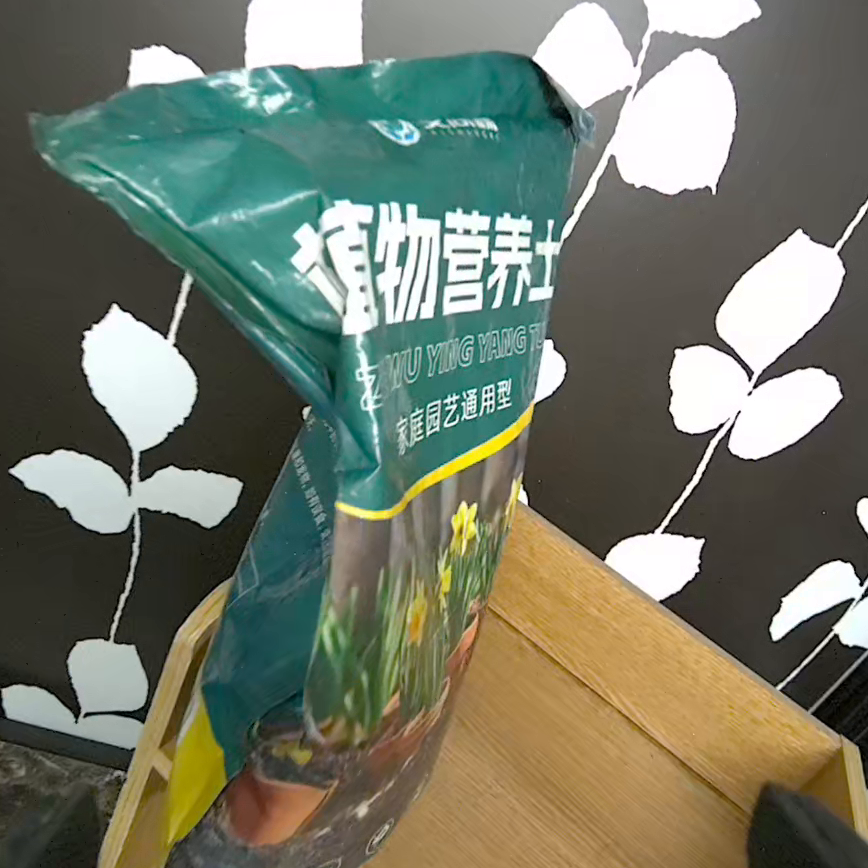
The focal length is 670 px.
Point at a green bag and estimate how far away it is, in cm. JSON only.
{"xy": [354, 200], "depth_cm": 17.9}
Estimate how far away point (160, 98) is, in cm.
18.6
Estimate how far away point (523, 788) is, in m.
0.38
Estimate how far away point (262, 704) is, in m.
0.21
